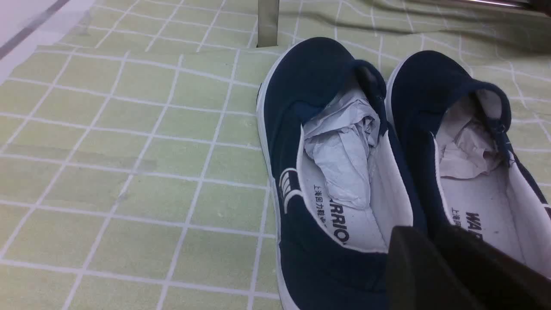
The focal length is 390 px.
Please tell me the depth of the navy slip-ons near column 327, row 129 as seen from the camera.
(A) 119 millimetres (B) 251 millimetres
B
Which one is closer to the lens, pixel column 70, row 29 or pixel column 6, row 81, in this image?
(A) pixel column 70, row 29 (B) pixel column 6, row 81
B
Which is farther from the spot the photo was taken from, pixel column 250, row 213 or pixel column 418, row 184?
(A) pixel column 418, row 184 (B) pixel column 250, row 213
B
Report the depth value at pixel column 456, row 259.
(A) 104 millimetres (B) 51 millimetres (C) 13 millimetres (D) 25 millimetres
A
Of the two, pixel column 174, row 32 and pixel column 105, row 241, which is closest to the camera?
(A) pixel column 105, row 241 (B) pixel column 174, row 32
A
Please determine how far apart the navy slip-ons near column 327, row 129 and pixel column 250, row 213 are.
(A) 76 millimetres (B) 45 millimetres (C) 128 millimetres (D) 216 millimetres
A
